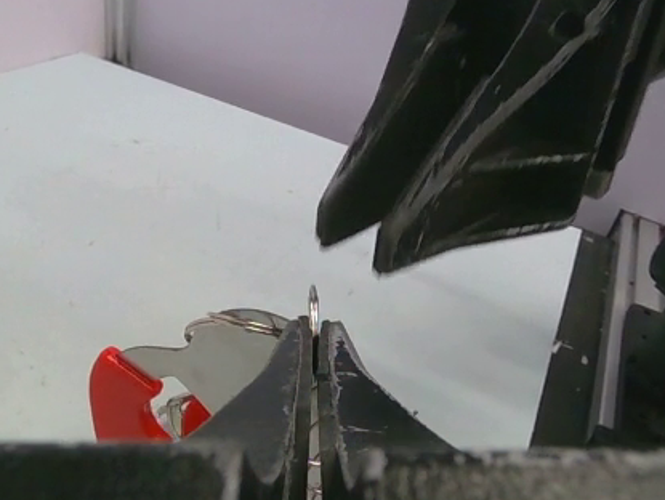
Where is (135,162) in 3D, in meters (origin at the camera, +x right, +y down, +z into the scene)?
(-0.201, -0.089, 0.635)

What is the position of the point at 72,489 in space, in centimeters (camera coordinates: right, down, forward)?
(-1.4, 1.3, 3.3)

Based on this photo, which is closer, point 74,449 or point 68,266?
point 74,449

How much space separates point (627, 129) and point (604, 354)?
357 millimetres

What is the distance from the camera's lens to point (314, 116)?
85.2 cm

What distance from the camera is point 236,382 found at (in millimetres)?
161

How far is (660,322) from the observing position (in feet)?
1.49

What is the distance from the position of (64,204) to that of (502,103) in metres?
0.47

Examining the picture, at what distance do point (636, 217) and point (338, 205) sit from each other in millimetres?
664

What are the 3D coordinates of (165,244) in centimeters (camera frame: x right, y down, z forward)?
(-14.0, -0.5, 52.5)

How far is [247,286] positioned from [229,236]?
0.07 m

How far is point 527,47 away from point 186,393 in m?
0.14

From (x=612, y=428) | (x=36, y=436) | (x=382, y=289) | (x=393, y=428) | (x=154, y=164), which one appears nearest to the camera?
(x=393, y=428)

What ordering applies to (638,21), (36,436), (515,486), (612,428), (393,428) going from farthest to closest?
(612,428)
(36,436)
(638,21)
(393,428)
(515,486)

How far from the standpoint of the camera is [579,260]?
0.65m

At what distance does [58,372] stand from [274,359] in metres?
0.32

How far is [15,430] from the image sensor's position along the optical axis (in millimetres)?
347

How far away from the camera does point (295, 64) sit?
2.731 feet

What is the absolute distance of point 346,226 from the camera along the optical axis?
0.598ft

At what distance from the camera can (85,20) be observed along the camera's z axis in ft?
2.83

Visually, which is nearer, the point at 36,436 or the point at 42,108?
the point at 36,436

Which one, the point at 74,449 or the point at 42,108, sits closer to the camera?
the point at 74,449

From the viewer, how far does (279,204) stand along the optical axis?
61.5 cm
